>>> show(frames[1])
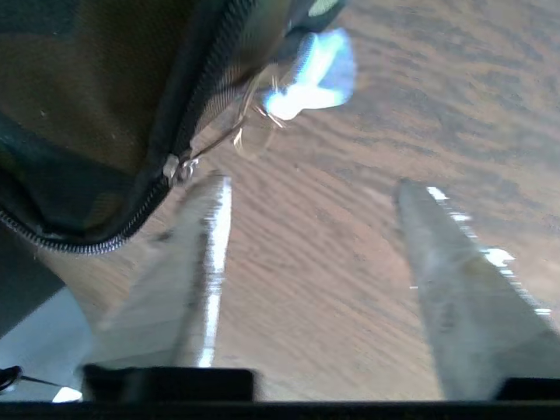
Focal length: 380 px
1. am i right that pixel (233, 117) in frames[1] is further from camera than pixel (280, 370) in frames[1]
No.
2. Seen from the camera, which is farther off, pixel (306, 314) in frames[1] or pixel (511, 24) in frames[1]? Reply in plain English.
From the camera's viewpoint, the farther of pixel (306, 314) in frames[1] and pixel (511, 24) in frames[1] is pixel (306, 314) in frames[1].
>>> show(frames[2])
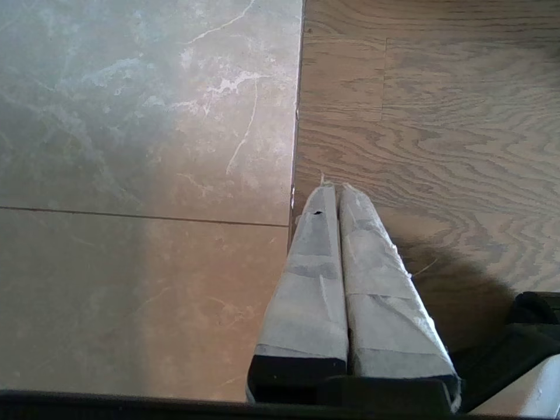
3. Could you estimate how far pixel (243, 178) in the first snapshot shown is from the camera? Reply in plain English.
The scene depth at pixel (243, 178) in the first snapshot shown is 30.8 centimeters.
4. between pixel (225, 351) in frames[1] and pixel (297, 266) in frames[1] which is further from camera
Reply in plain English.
Ranking pixel (225, 351) in frames[1] and pixel (297, 266) in frames[1] by depth, the farther comes out as pixel (225, 351) in frames[1].
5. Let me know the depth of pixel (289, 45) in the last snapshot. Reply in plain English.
From the look of it, pixel (289, 45) in the last snapshot is 58.1 centimeters from the camera.
